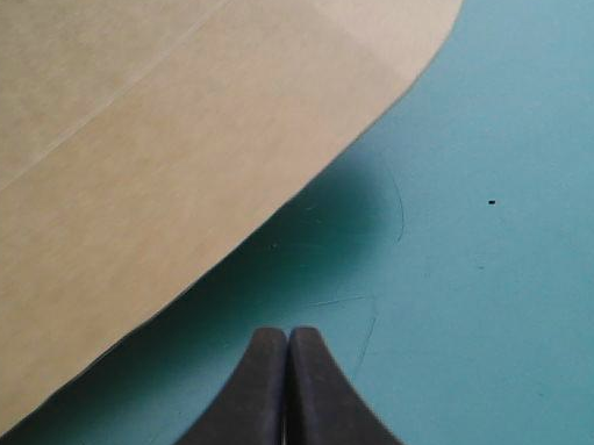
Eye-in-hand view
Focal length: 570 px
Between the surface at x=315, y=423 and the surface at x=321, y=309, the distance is 7 in.
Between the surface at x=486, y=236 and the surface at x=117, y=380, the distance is 7 in.
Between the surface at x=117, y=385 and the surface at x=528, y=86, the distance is 11 in.
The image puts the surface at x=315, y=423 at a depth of 3 in.
